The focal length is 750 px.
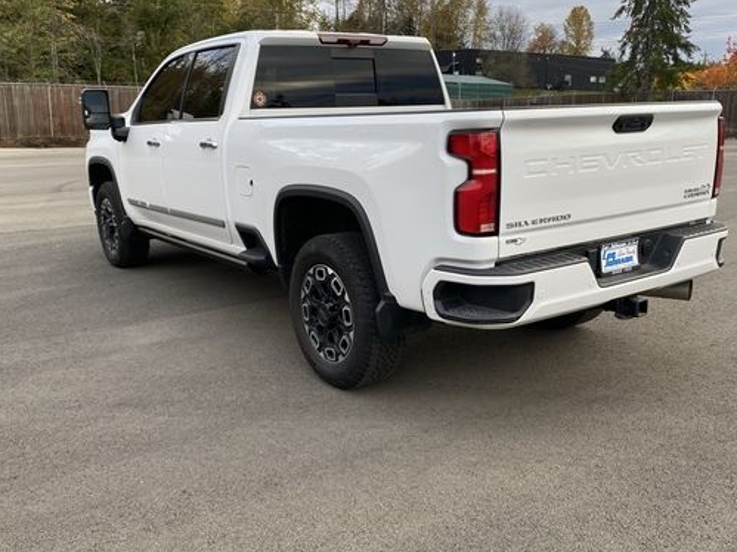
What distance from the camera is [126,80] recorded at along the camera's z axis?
3992 cm

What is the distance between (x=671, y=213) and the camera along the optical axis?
408 cm

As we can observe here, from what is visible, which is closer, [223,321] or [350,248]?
[350,248]

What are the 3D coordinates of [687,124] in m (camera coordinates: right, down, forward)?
(1.75, -0.83, 4.03)

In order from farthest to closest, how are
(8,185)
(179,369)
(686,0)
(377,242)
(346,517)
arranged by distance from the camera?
(686,0) → (8,185) → (179,369) → (377,242) → (346,517)

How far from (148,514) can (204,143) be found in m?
2.88

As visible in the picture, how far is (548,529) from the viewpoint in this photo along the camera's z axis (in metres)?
2.85

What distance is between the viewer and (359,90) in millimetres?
5616

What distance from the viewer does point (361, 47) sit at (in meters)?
5.64

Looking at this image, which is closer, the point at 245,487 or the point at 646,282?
the point at 245,487

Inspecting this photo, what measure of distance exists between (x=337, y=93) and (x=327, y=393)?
2370mm

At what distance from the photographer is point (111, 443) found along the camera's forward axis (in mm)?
3678

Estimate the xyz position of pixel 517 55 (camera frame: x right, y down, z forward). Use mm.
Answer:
(14161, -20952, 70447)

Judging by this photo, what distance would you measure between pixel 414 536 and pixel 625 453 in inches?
47.0

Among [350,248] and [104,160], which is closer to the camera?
[350,248]

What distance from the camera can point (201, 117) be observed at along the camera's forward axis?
18.0ft

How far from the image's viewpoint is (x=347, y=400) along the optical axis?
13.5ft

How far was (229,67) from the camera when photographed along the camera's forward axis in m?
5.26

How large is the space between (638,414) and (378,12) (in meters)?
73.1

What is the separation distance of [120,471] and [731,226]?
837 centimetres

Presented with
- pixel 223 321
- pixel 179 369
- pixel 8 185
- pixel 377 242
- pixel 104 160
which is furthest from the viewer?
pixel 8 185

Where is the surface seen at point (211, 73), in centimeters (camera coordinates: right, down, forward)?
(-114, -149, 551)

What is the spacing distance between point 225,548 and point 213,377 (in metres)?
1.83
